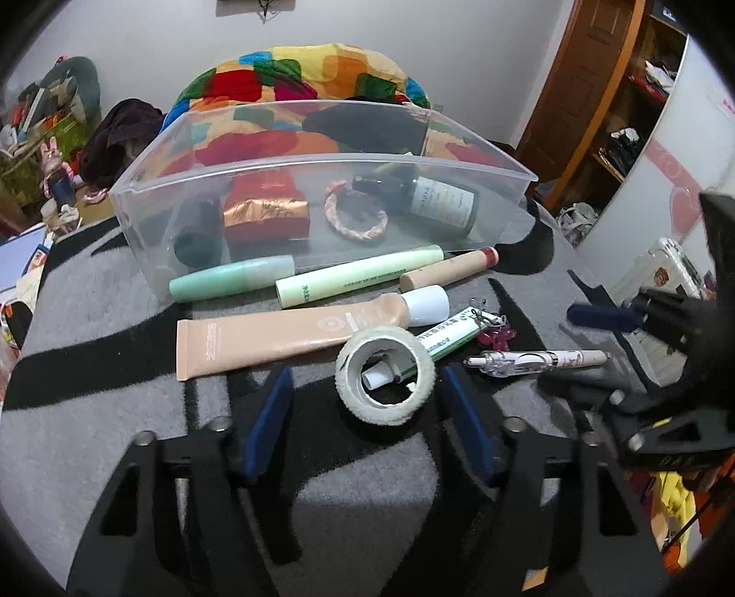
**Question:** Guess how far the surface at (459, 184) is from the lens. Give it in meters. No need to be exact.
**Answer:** 0.15 m.

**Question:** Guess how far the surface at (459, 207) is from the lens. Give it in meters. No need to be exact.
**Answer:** 0.17 m.

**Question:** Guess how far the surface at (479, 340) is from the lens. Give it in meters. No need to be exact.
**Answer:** 0.15 m.

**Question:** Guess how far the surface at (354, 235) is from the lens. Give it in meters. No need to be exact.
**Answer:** 0.16 m.

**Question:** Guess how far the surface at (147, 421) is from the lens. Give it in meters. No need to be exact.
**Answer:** 0.09 m.

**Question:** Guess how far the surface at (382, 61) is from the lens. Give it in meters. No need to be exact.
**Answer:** 0.67 m.

